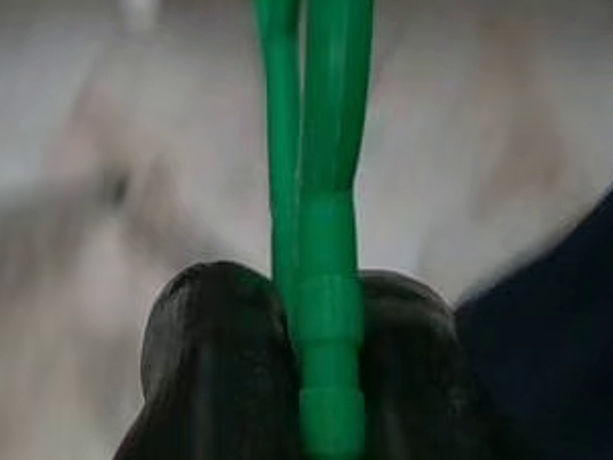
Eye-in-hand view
Of the two, the point at (x=398, y=202) and the point at (x=389, y=355), which one is farther back?
The farther one is the point at (x=398, y=202).
Of the two, the point at (x=168, y=141) and the point at (x=72, y=406), which one is farther back?
The farther one is the point at (x=168, y=141).
Of the two, the point at (x=438, y=224) and the point at (x=495, y=410), which one is farther back?
The farther one is the point at (x=438, y=224).
